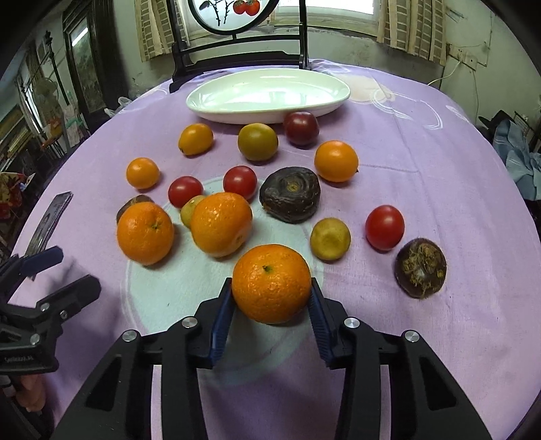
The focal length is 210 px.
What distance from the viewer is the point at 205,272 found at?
0.450ft

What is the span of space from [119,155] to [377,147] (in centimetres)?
36.5

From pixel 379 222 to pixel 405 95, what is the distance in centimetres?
38.6

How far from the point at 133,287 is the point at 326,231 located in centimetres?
14.7

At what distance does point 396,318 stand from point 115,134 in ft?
1.650

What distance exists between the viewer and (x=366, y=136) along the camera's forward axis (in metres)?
0.222

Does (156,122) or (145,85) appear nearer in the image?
(156,122)

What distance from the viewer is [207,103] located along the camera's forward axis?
0.289 m

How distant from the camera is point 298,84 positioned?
32.1 centimetres

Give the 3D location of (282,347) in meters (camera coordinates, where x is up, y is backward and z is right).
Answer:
(-0.068, -0.107, 0.006)

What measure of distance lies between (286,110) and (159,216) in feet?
0.539

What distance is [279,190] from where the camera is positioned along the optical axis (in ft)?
0.485

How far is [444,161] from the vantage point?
0.188 meters

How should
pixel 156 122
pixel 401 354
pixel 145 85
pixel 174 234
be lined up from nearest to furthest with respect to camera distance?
1. pixel 401 354
2. pixel 174 234
3. pixel 156 122
4. pixel 145 85

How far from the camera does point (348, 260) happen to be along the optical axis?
0.135 meters

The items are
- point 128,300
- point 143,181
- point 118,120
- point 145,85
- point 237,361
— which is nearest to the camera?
point 237,361

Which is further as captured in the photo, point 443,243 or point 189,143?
point 189,143

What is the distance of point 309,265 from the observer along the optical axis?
0.448ft

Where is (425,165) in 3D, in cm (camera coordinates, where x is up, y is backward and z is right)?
(7.7, -18.7, 18.1)

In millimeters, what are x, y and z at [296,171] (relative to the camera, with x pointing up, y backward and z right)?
(46, -155, 19)

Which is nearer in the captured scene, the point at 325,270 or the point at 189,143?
the point at 325,270

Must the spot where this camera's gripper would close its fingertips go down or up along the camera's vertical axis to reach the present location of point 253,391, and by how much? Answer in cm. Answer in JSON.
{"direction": "down", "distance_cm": 5.5}

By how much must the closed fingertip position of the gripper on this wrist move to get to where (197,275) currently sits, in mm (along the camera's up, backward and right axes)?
(6, -7, -53)

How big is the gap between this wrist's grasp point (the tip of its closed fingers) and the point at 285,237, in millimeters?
39

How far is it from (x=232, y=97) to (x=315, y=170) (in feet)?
0.784

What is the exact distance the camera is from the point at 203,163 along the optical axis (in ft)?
0.673

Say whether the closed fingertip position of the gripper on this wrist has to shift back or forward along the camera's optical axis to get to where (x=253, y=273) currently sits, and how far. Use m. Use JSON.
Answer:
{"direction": "back", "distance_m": 0.029}
